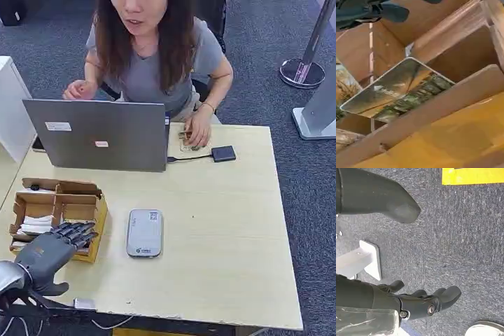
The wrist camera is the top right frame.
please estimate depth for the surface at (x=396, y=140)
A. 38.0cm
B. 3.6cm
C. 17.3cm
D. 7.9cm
C. 17.3cm
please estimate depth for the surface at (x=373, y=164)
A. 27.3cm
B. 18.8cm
B. 18.8cm
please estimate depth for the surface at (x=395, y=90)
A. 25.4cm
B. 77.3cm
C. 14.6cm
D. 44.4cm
C. 14.6cm
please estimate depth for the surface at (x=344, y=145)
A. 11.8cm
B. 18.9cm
B. 18.9cm
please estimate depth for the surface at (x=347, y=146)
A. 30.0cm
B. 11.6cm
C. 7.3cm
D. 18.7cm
D. 18.7cm
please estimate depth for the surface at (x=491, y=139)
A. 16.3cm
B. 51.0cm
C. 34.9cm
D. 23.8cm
A. 16.3cm
